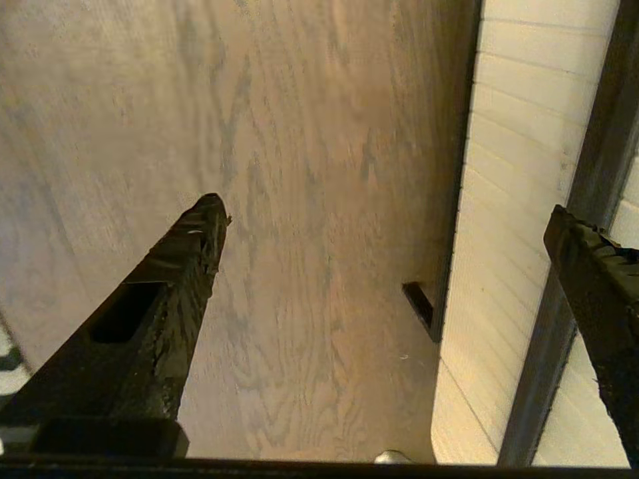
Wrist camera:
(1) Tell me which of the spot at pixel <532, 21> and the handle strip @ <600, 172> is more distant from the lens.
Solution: the spot at pixel <532, 21>
